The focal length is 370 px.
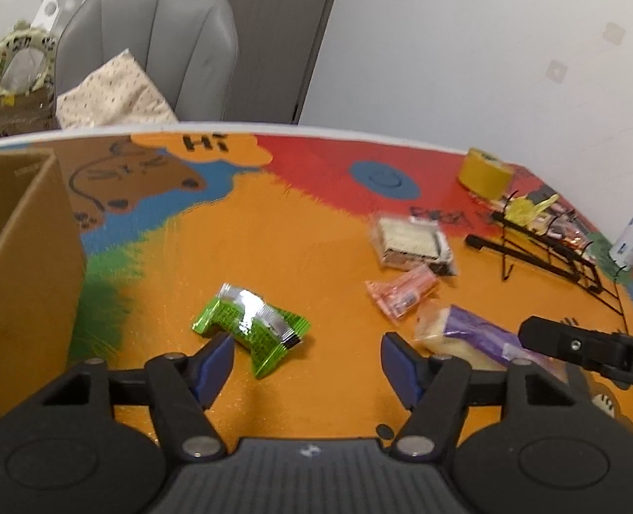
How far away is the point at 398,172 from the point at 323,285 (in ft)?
0.86

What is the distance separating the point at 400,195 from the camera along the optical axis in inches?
16.92

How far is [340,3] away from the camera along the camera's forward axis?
1531mm

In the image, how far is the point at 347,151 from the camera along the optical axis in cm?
48.3

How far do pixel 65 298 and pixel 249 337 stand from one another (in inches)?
4.06

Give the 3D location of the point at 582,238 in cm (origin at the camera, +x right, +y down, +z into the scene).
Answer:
(43.8, -2.8, 48.7)

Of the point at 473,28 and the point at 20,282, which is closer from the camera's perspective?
the point at 20,282

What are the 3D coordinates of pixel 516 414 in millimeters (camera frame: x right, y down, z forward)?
(43, 34, 65)

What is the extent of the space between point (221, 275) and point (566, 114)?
88.3 cm

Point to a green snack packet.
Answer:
(254, 325)

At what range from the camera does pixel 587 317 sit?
1.161 feet

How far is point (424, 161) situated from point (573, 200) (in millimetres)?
476

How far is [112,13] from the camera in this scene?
0.66 metres

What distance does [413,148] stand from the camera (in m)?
0.58

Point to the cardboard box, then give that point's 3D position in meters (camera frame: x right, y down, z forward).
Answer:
(18, 278), at (-0.113, 0.009, 0.105)

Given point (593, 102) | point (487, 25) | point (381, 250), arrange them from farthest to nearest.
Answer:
point (487, 25) → point (593, 102) → point (381, 250)

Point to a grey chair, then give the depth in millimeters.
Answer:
(151, 52), 773 millimeters

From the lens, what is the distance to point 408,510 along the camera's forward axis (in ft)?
0.15

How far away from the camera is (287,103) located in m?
1.96

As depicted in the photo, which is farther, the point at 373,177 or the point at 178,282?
the point at 373,177
